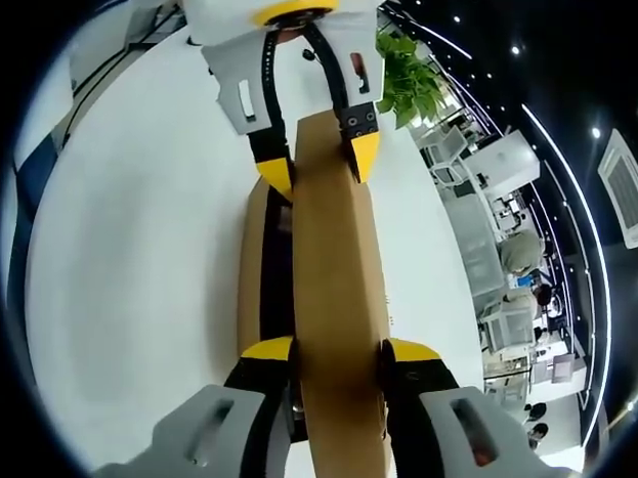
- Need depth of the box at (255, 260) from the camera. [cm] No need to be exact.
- 21 centimeters
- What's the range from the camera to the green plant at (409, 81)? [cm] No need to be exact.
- 42 centimeters
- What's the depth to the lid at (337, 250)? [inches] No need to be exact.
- 5 inches
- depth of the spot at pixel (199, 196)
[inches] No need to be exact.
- 10 inches
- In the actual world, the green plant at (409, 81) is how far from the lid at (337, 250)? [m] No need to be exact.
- 0.56 meters
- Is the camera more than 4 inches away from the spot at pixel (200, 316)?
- yes
